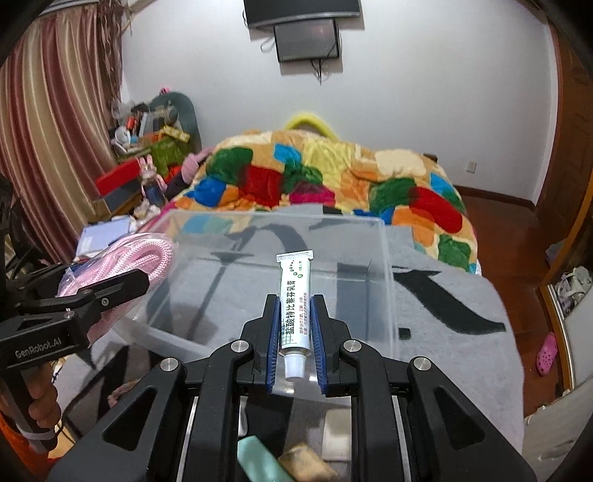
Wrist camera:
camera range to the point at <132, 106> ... 54 inches.
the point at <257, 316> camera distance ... 9 inches.
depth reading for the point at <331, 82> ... 48 inches.
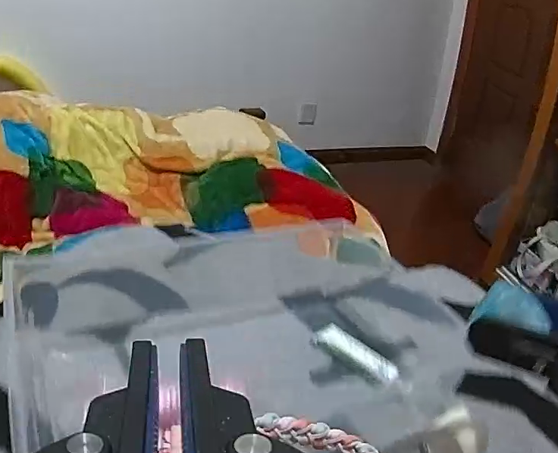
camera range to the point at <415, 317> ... 16 inches.
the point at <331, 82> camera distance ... 83 inches.
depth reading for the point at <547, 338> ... 6 inches.
